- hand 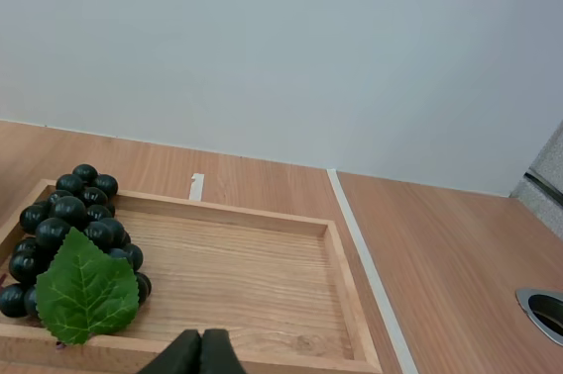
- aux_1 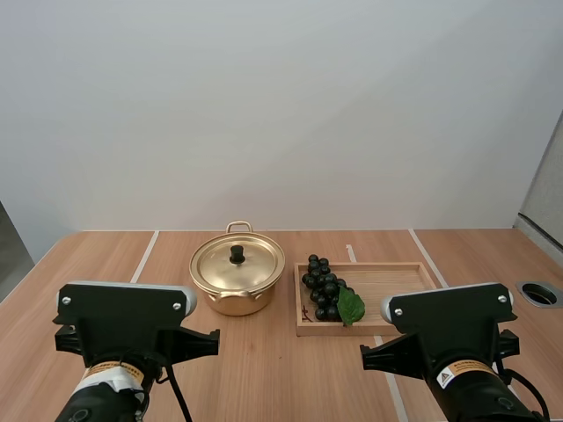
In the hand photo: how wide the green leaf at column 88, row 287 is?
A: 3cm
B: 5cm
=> B
